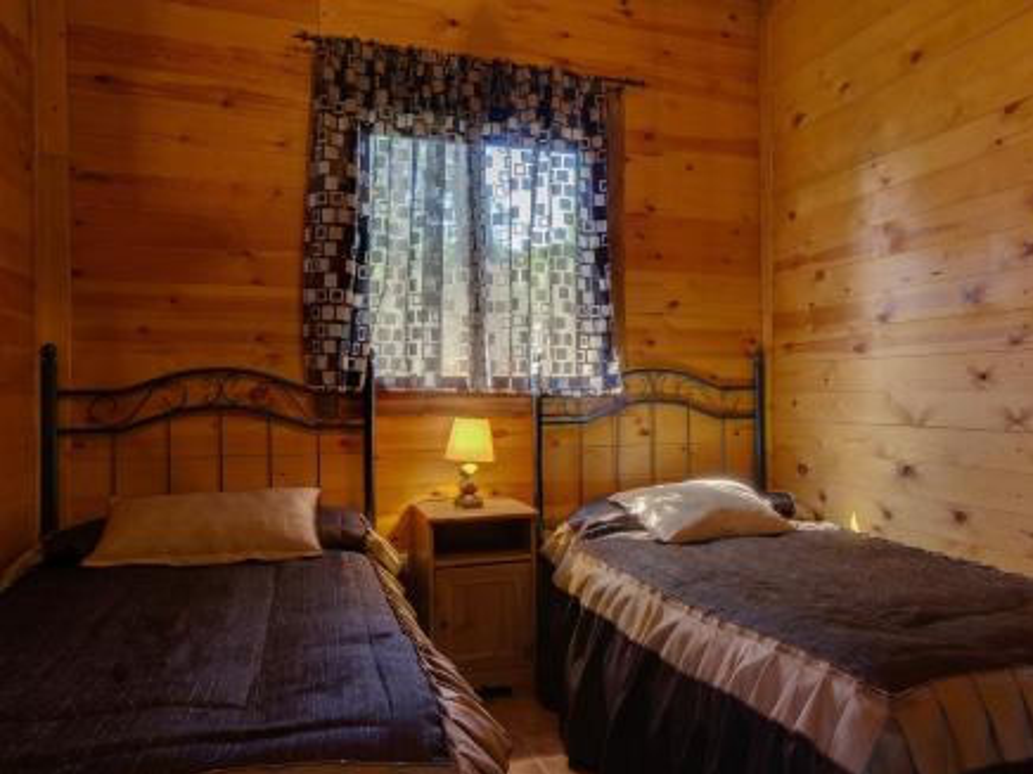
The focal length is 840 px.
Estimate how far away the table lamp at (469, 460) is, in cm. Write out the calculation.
Endpoints: (469, 417), (469, 508)
True size ≈ 34.4 cm
Size in pixels = 508 − 417 = 91 px
Distance = focal length × true size ÷ size in pixels = 840 × 34.4 ÷ 91 = 317.5 cm
